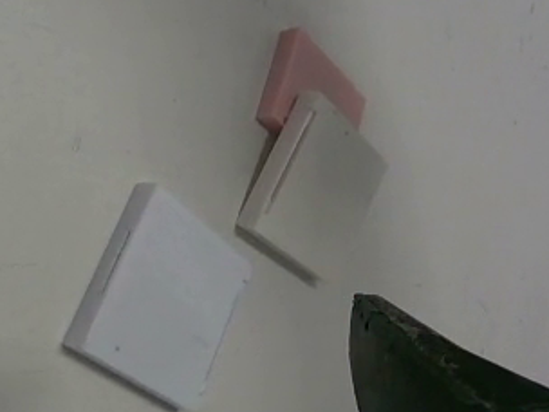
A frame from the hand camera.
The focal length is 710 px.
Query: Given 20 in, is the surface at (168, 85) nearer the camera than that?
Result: yes
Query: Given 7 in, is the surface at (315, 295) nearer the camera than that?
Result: no
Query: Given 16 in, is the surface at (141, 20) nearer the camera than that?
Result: yes
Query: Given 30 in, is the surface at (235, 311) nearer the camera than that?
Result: yes
